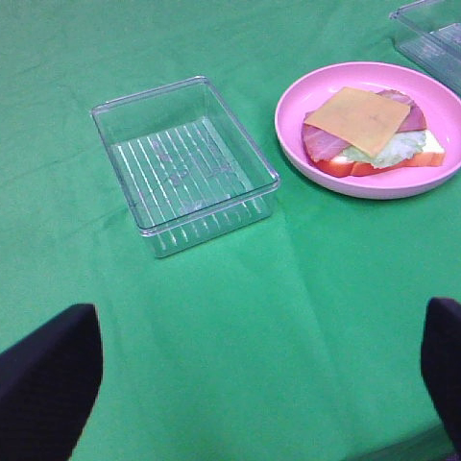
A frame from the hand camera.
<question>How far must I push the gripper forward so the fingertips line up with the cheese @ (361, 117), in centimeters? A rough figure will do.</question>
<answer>around 41 centimeters</answer>
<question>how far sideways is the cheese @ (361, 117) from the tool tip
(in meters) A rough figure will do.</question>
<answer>right 0.11 meters</answer>
